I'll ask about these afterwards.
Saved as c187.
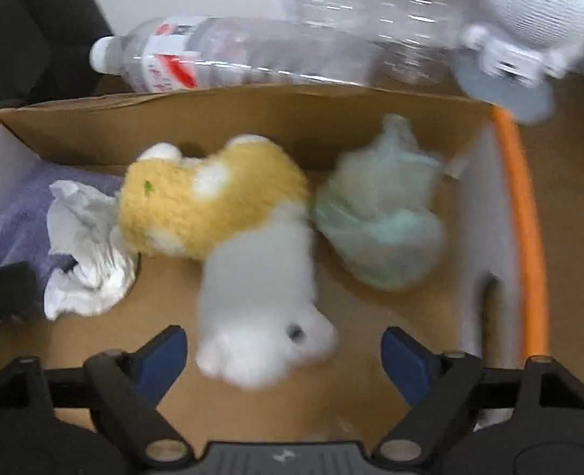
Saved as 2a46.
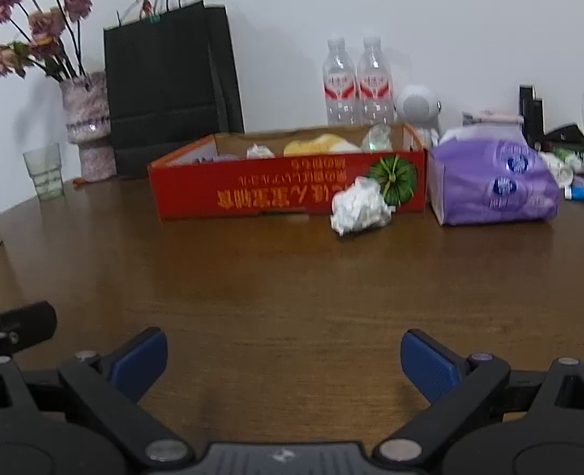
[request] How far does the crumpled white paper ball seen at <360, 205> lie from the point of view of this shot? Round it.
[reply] Along the camera's viewing axis, the crumpled white paper ball seen at <360, 205> is 0.38 m out.
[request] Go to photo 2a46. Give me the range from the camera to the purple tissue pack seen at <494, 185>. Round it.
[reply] The purple tissue pack seen at <494, 185> has a depth from the camera of 0.35 m.
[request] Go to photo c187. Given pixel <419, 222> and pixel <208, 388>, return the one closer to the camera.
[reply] Measured from the camera, the closer of pixel <419, 222> and pixel <208, 388> is pixel <419, 222>.
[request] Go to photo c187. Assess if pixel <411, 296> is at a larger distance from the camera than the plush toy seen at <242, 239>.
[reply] Yes.
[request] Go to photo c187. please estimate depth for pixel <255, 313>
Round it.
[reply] The distance between the lens and pixel <255, 313> is 0.17 m.
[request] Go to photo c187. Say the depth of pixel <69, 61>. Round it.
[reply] The depth of pixel <69, 61> is 0.27 m.
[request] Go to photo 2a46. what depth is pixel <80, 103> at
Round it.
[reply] The camera is separated from pixel <80, 103> by 0.73 m.
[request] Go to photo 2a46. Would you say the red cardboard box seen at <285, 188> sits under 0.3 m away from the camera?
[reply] No.
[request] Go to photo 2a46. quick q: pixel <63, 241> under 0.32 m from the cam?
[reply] No.
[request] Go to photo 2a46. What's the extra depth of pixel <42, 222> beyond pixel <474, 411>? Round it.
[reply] The offset in depth of pixel <42, 222> relative to pixel <474, 411> is 0.49 m.
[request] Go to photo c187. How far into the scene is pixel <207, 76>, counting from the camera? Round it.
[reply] The range from the camera to pixel <207, 76> is 0.23 m.
